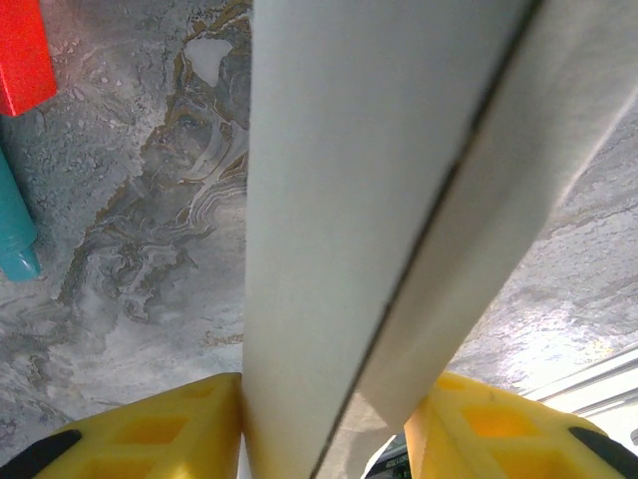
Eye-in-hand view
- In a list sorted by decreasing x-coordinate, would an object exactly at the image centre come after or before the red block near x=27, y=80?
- Before.
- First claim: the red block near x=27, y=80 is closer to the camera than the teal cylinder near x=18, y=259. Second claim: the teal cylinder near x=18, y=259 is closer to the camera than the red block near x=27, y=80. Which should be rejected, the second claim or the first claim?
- The second claim.
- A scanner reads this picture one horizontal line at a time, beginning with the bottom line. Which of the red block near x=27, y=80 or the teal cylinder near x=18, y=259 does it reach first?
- The teal cylinder.
